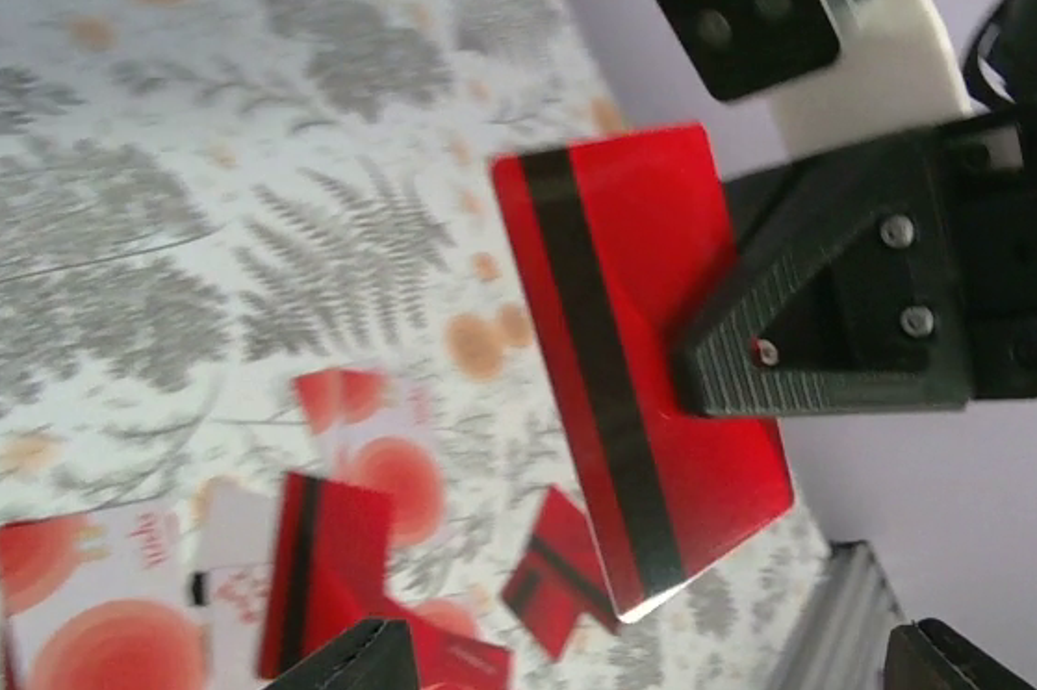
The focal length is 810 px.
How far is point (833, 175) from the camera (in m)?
0.176
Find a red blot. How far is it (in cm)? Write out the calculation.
Position in the image: (392, 468)
Edge pixels: (366, 445), (436, 529)
Size in the image = √((436 − 366)² + (529 − 445)²) = 109 px
Actual size ≈ 5.4 cm
Distance = focal length × actual size / size in the image = 810 × 5.4 / 109 = 40.1 cm
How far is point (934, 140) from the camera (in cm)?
18.0
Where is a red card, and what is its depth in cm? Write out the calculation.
Position in the image: (611, 203)
Edge pixels: (595, 144), (715, 561)
Size in the image = √((715 − 595)² + (561 − 144)²) = 434 px
Actual size ≈ 8.2 cm
Distance = focal length × actual size / size in the image = 810 × 8.2 / 434 = 15.3 cm
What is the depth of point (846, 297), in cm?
18.8
